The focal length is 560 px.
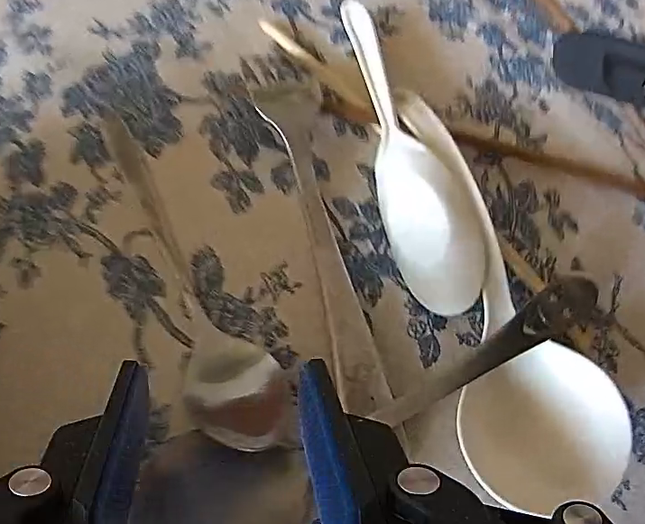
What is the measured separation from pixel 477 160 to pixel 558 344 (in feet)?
0.28

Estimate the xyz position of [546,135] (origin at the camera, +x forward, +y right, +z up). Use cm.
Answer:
(23.2, 10.3, 5.5)

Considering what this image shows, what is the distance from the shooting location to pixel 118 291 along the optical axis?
6.73 inches

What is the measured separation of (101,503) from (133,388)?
3.6 cm

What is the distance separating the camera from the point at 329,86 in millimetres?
226

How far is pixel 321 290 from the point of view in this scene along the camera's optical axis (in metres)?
0.18

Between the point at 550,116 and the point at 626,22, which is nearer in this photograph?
the point at 550,116

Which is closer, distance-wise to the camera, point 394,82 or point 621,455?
point 621,455

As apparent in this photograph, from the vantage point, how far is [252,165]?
0.20 m

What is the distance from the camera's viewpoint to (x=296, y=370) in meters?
0.17

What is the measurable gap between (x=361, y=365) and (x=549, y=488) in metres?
0.07

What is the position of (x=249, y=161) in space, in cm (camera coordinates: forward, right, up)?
(20.3, -2.7, 3.7)

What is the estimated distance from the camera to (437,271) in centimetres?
17.4

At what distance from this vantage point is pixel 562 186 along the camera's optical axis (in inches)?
8.62

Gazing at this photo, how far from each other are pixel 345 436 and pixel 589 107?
22.9 cm

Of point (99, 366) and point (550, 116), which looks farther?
point (550, 116)

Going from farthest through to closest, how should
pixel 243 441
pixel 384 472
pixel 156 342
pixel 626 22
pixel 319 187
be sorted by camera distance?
pixel 626 22 → pixel 319 187 → pixel 156 342 → pixel 243 441 → pixel 384 472

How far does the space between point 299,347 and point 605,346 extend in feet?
0.37

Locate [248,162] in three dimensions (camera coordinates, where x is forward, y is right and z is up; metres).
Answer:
(0.202, -0.027, 0.037)

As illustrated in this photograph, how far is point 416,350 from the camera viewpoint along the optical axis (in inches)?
6.91

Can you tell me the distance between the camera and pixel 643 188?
0.23 metres

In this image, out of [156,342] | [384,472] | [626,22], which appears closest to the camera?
[384,472]

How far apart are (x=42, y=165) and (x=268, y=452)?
13.4 centimetres
